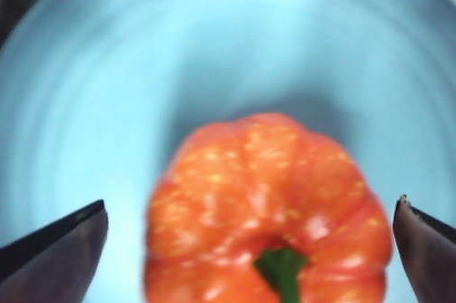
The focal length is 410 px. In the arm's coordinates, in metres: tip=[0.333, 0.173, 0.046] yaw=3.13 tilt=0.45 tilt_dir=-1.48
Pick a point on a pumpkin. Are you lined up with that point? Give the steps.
Pumpkin: at (268, 216)
Going straight down, the gripper lands at: (252, 211)
Gap right in the image ≈ 0.005 m
Gap up in the image ≈ 0.002 m
Image right, in the arm's axes = (cos(yaw), sin(yaw)) = (cos(3.13), sin(3.13)) = (-1.000, 0.012)
Image up, in the arm's axes = (-sin(yaw), cos(yaw)) = (-0.012, -1.000)
Move = gap right × image right + gap up × image up = 0.005 × (-1.000, 0.012) + 0.002 × (-0.012, -1.000) = (-0.005, -0.002) m
Target = tip + move = (0.333, 0.173) + (-0.005, -0.002) = (0.328, 0.171) m
Length of the move = √((-0.005)² + (-0.002)²) = 0.005 m
Lined up (within 0.02 m)? 0.005 < 0.02, so yes
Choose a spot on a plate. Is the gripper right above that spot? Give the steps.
Plate: at (228, 34)
Going straight down, the gripper lands at: (252, 211)
Gap right in the image ≈ -0.012 m
Gap up in the image ≈ 0.068 m
Image right, in the arm's axes = (cos(yaw), sin(yaw)) = (cos(3.13), sin(3.13)) = (-1.000, 0.012)
Image up, in the arm's axes = (-sin(yaw), cos(yaw)) = (-0.012, -1.000)
Move = gap right × image right + gap up × image up = -0.012 × (-1.000, 0.012) + 0.068 × (-0.012, -1.000) = (0.011, -0.068) m
Target = tip + move = (0.333, 0.173) + (0.011, -0.068) = (0.344, 0.105) m
Length of the move = √(0.011² + (-0.068)²) = 0.069 m
Lined up (within 0.02 m)? 0.069 ≥ 0.02, so no
